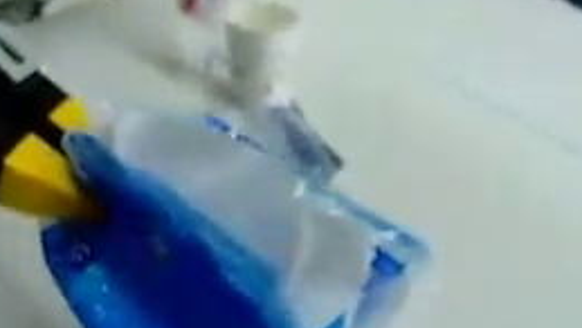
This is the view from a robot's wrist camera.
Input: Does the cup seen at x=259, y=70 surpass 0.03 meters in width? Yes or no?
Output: yes
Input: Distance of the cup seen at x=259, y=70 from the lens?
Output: 411 millimeters
